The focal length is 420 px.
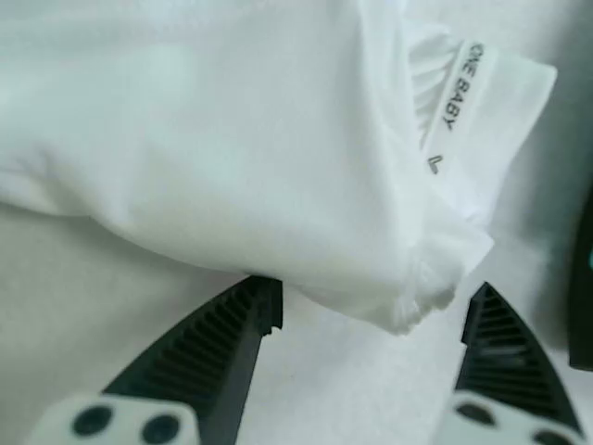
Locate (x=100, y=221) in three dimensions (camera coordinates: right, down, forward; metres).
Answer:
(-0.067, -0.001, 0.137)

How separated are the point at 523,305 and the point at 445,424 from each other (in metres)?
0.09

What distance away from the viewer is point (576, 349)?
0.449 feet

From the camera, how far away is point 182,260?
0.14 m

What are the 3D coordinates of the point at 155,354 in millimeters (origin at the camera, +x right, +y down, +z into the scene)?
(-36, 32, 101)

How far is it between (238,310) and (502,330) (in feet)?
0.24

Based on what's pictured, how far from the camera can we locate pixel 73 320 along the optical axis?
0.13 meters

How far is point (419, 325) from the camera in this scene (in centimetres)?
14.5

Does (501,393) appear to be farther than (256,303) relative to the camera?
No

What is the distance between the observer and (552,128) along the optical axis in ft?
0.50

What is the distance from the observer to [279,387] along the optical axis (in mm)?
140

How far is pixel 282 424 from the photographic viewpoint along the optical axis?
13.9 cm

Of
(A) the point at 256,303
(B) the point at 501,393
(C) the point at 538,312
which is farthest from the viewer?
(C) the point at 538,312

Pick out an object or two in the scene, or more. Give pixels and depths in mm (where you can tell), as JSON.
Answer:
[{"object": "white shirt", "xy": [233, 158]}, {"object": "neck label", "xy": [459, 103], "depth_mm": 141}]

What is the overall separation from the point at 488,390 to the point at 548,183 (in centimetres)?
9.2

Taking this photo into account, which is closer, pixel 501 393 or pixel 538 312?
pixel 501 393

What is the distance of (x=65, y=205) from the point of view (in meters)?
0.14

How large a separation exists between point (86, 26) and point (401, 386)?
0.16 meters
